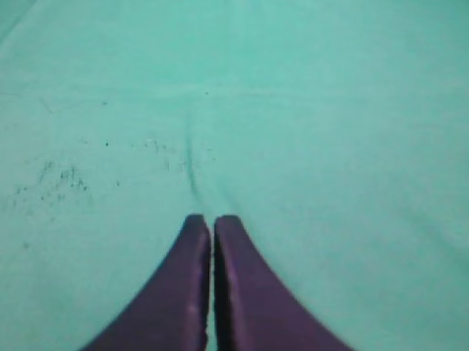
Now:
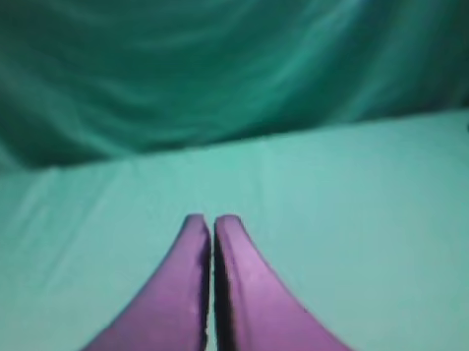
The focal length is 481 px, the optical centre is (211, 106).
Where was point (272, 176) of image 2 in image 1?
out of view
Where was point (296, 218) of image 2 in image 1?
[262, 28]
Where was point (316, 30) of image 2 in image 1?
out of view
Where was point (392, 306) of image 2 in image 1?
[348, 114]
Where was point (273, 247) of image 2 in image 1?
[235, 53]
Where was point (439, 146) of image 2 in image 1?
out of view
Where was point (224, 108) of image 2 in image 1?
out of view
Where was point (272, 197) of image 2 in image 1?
[240, 5]
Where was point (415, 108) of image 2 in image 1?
out of view
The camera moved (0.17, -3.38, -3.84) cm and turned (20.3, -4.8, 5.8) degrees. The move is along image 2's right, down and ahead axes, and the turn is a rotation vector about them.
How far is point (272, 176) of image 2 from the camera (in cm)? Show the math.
Match in image 1: out of view, so can't triangulate
Estimated depth ≈ 62.4 cm
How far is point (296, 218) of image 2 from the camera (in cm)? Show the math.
Match in image 1: (262, 28)
Lens distortion: small
Corrected for the turn = (262, 28) rotated by (-20.3, 4.8, -5.8) degrees = (304, 193)
Shift in y = 193 − 218 = -25 px
Pixels from centre = 193 − 106 = 87 px
Depth = (focal length × move down − pixels from centre × move ahead) / shift = (481 × (-3.38) − 87 × (-3.84)) / (-25) = (-1625.78 − (-334.08)) / (-25) = -1291.7 / (-25) = 51.7 cm
